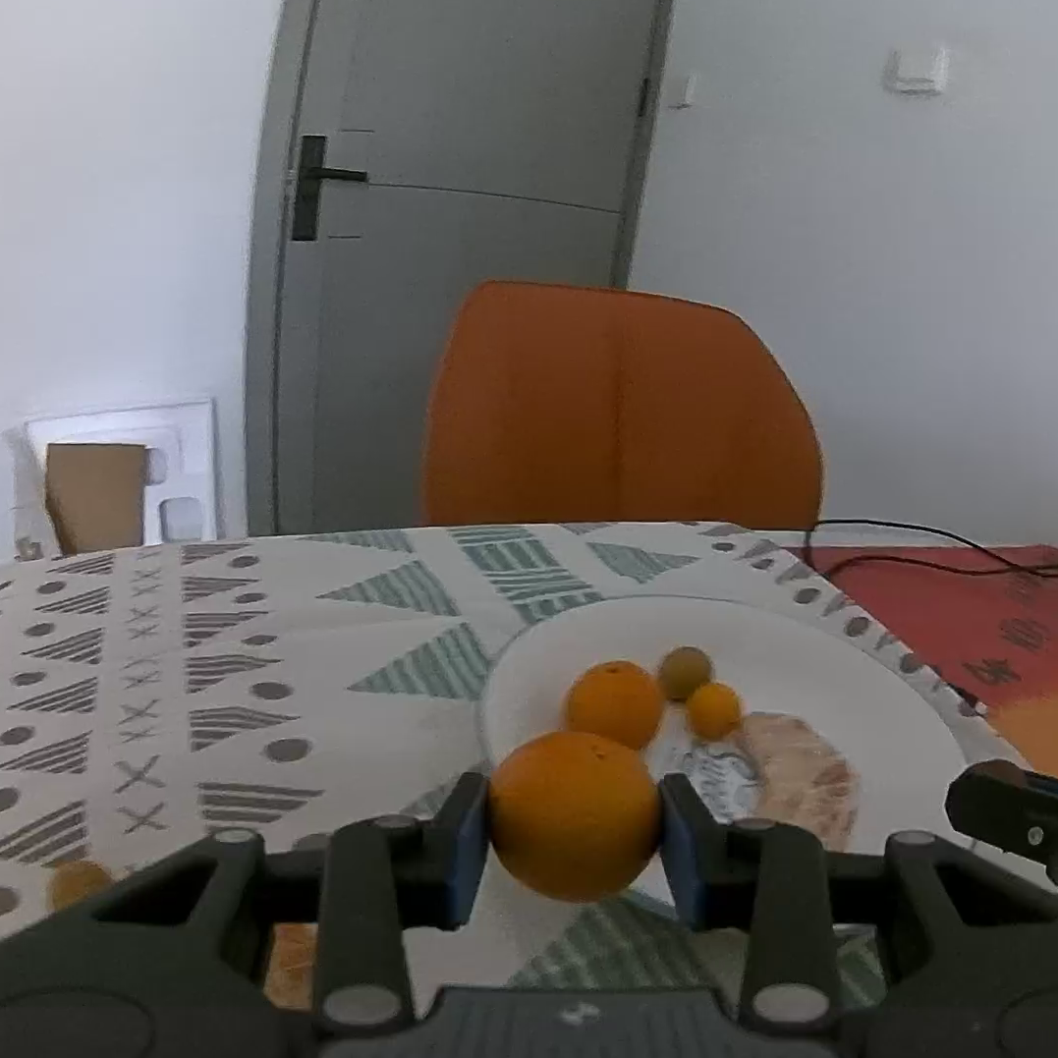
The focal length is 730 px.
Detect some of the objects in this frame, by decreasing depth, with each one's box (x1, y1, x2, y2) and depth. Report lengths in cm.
brown cardboard box: [45, 444, 147, 555], 131.1 cm
orange chair: [422, 282, 822, 529], 72.1 cm
small yellow fruit: [657, 646, 712, 702], 33.4 cm
white plate: [480, 596, 965, 910], 29.4 cm
small yellow fruit: [47, 860, 114, 912], 17.8 cm

